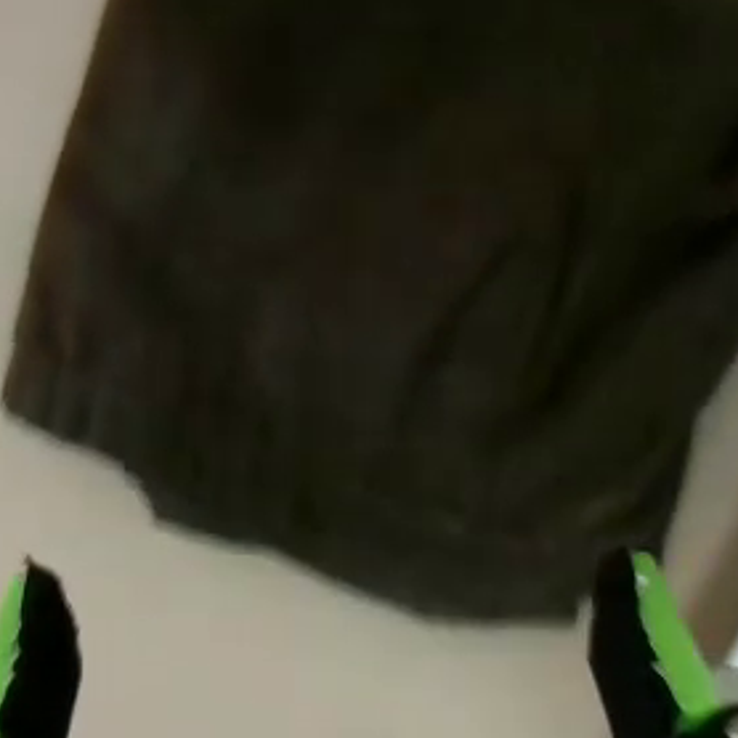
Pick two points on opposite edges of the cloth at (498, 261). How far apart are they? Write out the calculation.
Actual size ≈ 16.2 cm
Endpoints: (79, 111), (736, 347)
Apparent size = sqrt((736 - 79)^2 + (347 - 111)^2) = 698 px
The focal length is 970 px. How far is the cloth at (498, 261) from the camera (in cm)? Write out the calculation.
Depth = focal length * actual size / apparent size = 970 * 16.2 / 698 = 22.5 cm
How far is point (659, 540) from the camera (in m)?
0.22
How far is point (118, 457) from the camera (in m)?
0.24
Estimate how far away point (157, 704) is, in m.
0.27
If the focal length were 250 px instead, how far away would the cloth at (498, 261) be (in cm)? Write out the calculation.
Depth = focal length * actual size / apparent size = 250 * 16.2 / 698 = 5.8 cm
